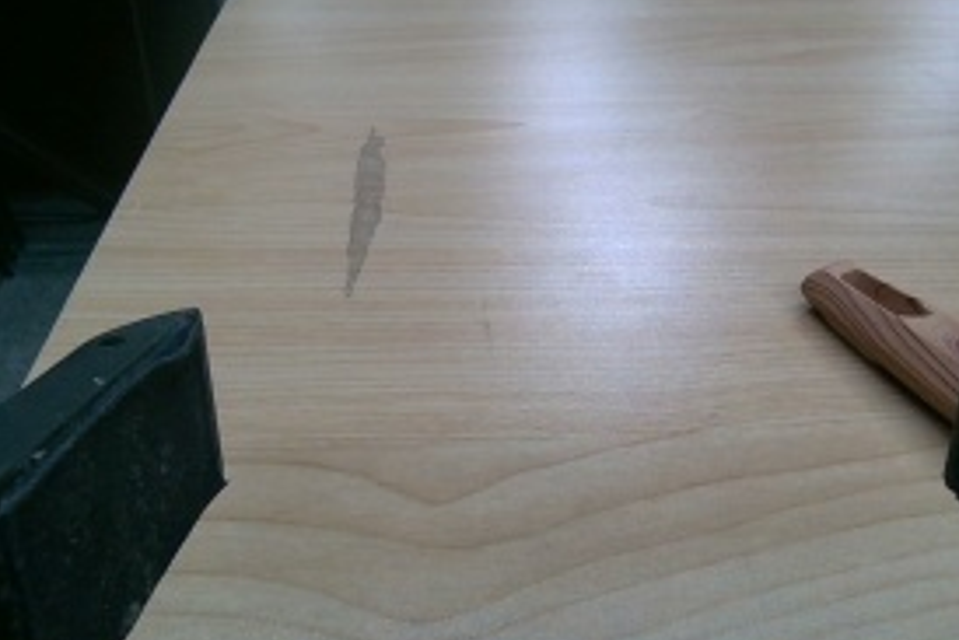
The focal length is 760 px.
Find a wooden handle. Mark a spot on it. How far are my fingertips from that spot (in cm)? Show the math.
Where the fingertips would meet: at (571, 342), depth ≈ 11.2 cm
Wooden handle: at (904, 337), depth ≈ 17.3 cm
Ahead = object depth - fingertip depth = 17.3 - 11.2 = 6.1 cm
Right of the fingertips ≈ 8.2 cm
Down from the fingertips ≈ 0.0 cm
Total distance = sqrt(ahead^2 + right^2 + down^2) = sqrt(6.1^2 + 8.2^2 + 0.0^2) = 10.2 cm
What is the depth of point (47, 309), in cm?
117.2
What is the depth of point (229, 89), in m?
0.29
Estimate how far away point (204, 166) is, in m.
0.25
